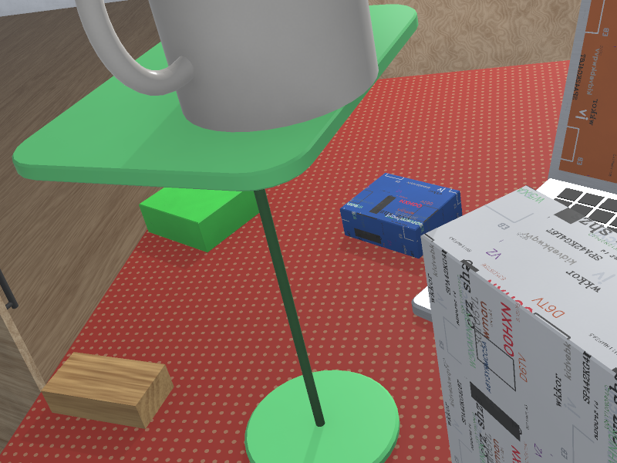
Looking through the camera, the spot at pixel 564,19 is about 99.2cm away.
Looking through the camera, the spot at pixel 550,184 is about 69.2cm away.
In camera coordinates, the box at 197,214 has a depth of 72.4cm.
Of the block at 109,389 and the spot at pixel 264,258, the shallower in depth is the block at 109,389.
Between the spot at pixel 125,279 and the spot at pixel 574,306, the one more in the foreground is the spot at pixel 574,306.
Measured from the camera, the spot at pixel 79,8 is 28.0cm away.
